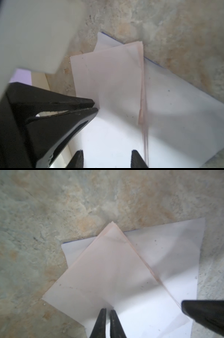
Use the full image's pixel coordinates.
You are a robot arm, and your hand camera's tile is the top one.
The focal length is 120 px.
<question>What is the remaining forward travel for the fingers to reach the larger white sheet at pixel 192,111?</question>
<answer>Approx. 0.4 inches</answer>
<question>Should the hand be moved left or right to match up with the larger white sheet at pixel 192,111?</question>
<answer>Right</answer>
